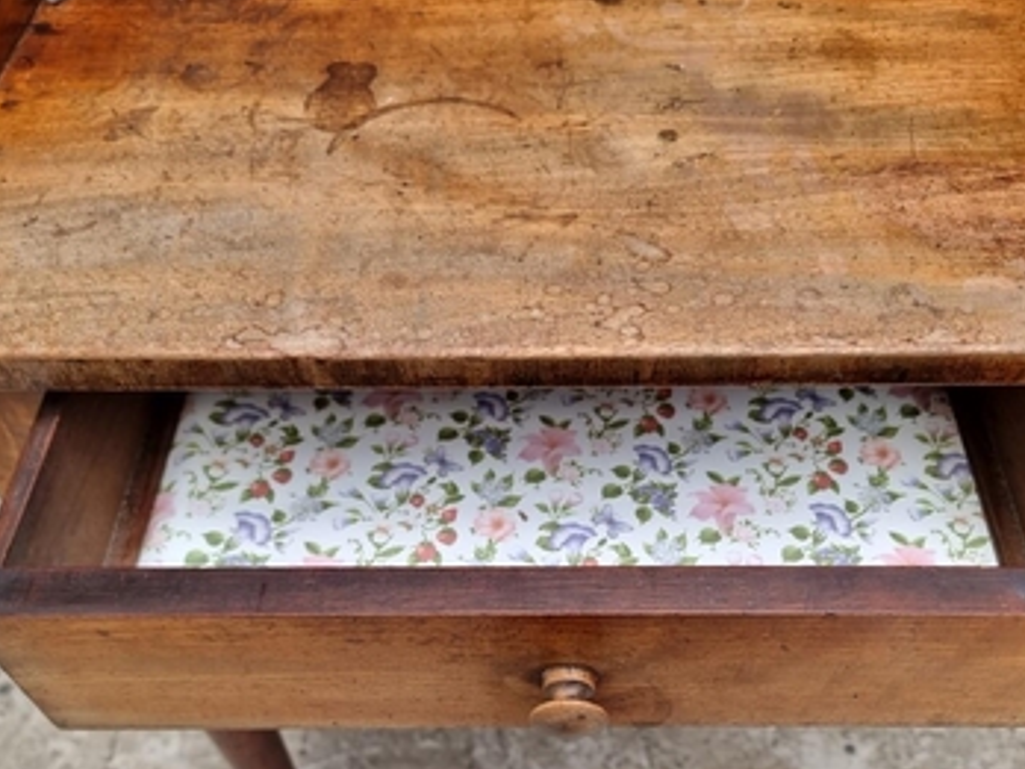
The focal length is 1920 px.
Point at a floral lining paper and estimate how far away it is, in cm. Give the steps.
Pixel: (569, 481)
Edges: (163, 481), (970, 475)
Size in pixels = √((970 − 163)² + (481 − 475)²) = 807 px
Physical size ≈ 39.4 cm
Distance from the camera = focal length × physical size ÷ size in pixels = 1920 × 39.4 ÷ 807 = 93.7 cm
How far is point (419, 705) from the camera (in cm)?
85.5
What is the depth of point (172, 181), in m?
0.849
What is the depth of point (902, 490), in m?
0.931
